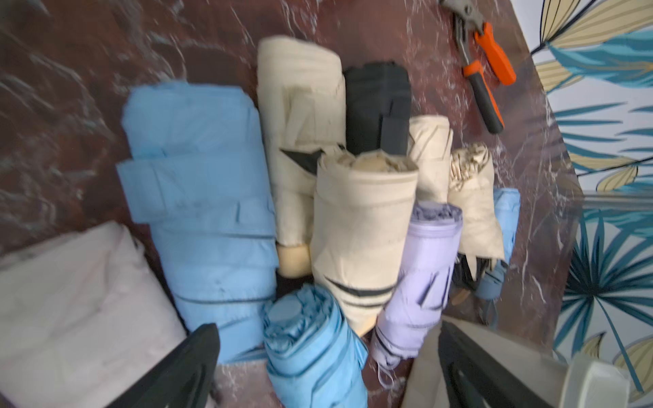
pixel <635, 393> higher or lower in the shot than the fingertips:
lower
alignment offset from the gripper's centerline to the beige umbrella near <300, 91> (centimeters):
2 to the left, then 8 up
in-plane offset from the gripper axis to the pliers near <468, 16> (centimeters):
19 to the right, then 16 up
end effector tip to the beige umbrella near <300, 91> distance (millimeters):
136
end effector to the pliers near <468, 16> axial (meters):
0.31
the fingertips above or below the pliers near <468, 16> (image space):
below
